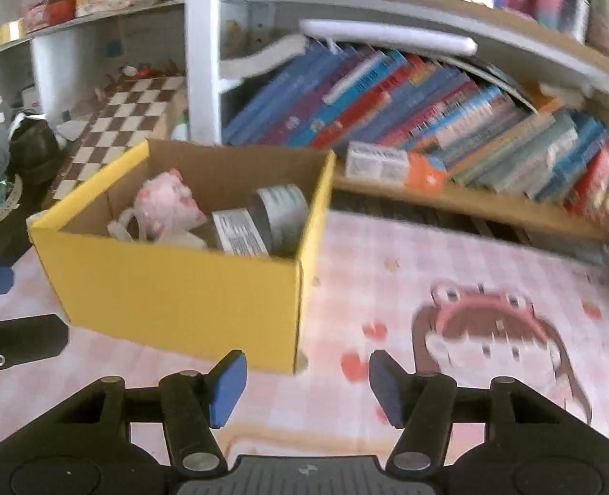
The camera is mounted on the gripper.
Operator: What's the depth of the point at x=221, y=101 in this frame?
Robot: Approximately 51.2 centimetres.
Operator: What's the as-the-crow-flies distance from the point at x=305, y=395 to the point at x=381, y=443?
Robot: Approximately 7.4 centimetres.
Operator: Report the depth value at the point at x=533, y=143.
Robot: Approximately 48.4 centimetres.
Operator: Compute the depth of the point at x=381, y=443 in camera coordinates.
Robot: Approximately 24.2 centimetres.
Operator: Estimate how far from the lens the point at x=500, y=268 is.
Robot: Approximately 43.8 centimetres.
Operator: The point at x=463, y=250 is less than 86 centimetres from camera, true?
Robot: Yes.
